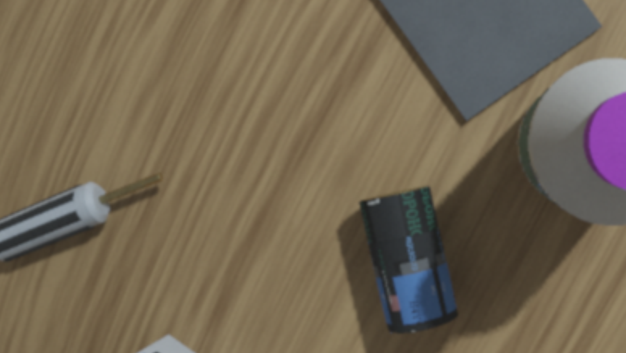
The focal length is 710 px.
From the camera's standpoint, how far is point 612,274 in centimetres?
31.1

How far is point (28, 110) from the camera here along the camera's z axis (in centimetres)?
38.1

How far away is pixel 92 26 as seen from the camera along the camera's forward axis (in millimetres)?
369

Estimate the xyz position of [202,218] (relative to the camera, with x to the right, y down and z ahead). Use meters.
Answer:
(-0.056, 0.021, 0.357)

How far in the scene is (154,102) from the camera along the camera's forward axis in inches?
14.23

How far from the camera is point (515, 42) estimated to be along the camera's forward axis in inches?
12.33

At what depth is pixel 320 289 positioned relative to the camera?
0.34 m

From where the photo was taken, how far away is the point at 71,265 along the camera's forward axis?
37.7 centimetres

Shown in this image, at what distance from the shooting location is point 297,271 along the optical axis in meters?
0.35
